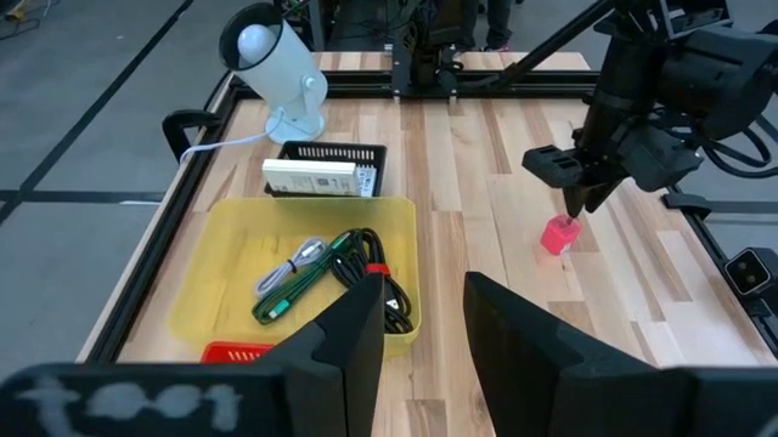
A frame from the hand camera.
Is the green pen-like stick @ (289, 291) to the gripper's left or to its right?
Left.
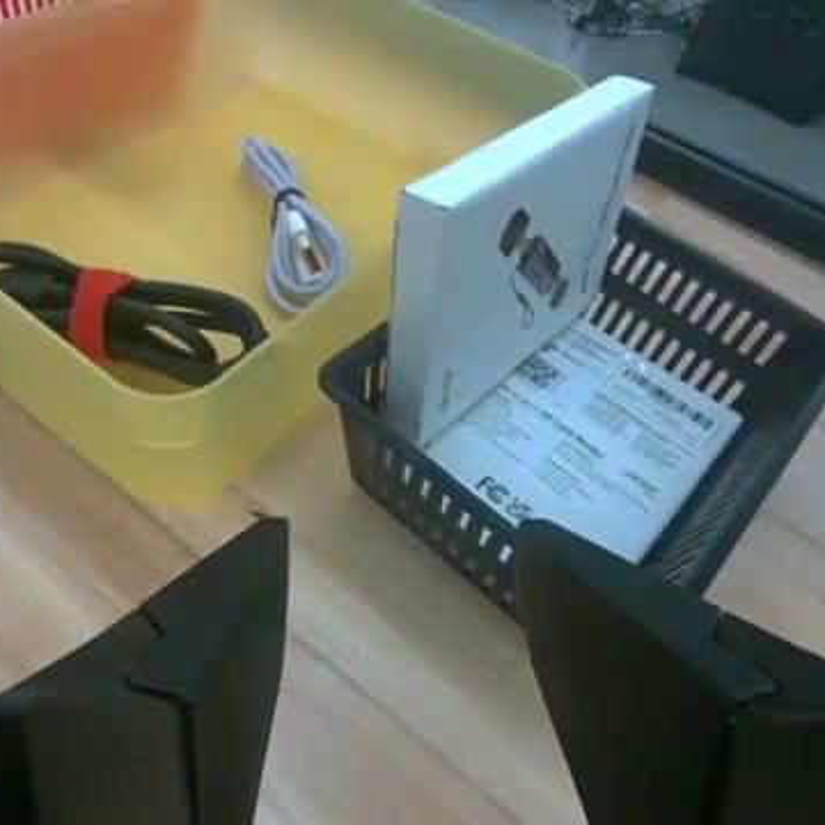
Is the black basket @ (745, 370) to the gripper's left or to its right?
Right.
